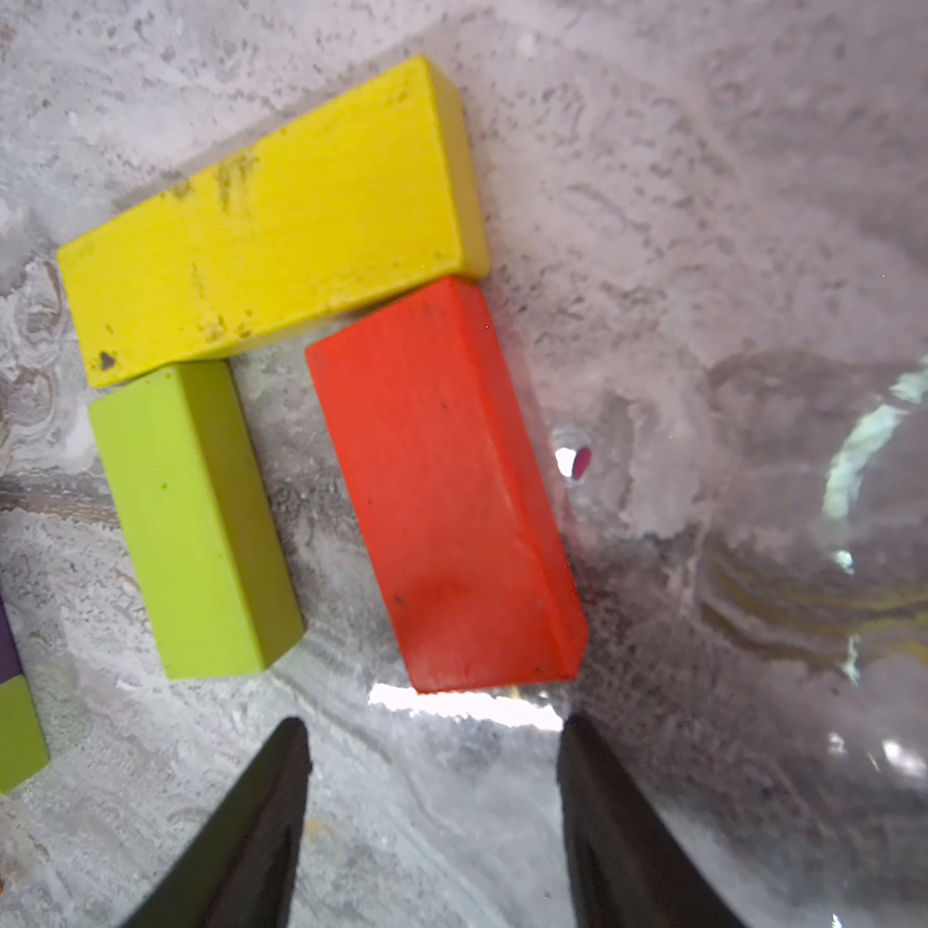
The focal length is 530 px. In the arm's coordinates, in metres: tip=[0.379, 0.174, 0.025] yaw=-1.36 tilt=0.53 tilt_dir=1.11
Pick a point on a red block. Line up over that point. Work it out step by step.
Red block: pixel (448, 485)
Going straight down, the gripper lands at: (456, 709)
Gap right in the image: about 0.005 m
Gap up in the image: about 0.047 m
Image right, in the arm's axes = (cos(yaw), sin(yaw)) = (cos(-1.36), sin(-1.36)) = (0.209, -0.978)
Image up, in the arm's axes = (-sin(yaw), cos(yaw)) = (0.978, 0.209)
Move = gap right * image right + gap up * image up = 0.005 * (0.209, -0.978) + 0.047 * (0.978, 0.209) = (0.047, 0.005) m
New position = tip + move = (0.379, 0.174) + (0.047, 0.005) = (0.426, 0.179) m
Length of the move = sqrt(0.047^2 + 0.005^2) = 0.047 m
Lined up before the move (within 0.02 m)? 0.047 >= 0.02, so no
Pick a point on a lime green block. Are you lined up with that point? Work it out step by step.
Lime green block: pixel (194, 516)
Going straight down, the gripper lands at: (456, 709)
Gap right in the image: about -0.051 m
Gap up in the image: about 0.035 m
Image right, in the arm's axes = (cos(yaw), sin(yaw)) = (cos(-1.36), sin(-1.36)) = (0.209, -0.978)
Image up, in the arm's axes = (-sin(yaw), cos(yaw)) = (0.978, 0.209)
Move = gap right * image right + gap up * image up = -0.051 * (0.209, -0.978) + 0.035 * (0.978, 0.209) = (0.024, 0.057) m
New position = tip + move = (0.379, 0.174) + (0.024, 0.057) = (0.403, 0.231) m
Length of the move = sqrt(0.024^2 + 0.057^2) = 0.062 m
Lined up (within 0.02 m)? 0.062 >= 0.02, so no
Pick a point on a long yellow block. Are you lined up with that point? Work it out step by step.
Long yellow block: pixel (278, 223)
Going straight down, the gripper lands at: (456, 709)
Gap right in the image: about -0.026 m
Gap up in the image: about 0.085 m
Image right, in the arm's axes = (cos(yaw), sin(yaw)) = (cos(-1.36), sin(-1.36)) = (0.209, -0.978)
Image up, in the arm's axes = (-sin(yaw), cos(yaw)) = (0.978, 0.209)
Move = gap right * image right + gap up * image up = -0.026 * (0.209, -0.978) + 0.085 * (0.978, 0.209) = (0.078, 0.043) m
New position = tip + move = (0.379, 0.174) + (0.078, 0.043) = (0.457, 0.217) m
Length of the move = sqrt(0.078^2 + 0.043^2) = 0.089 m
Lined up (within 0.02 m)? 0.089 >= 0.02, so no
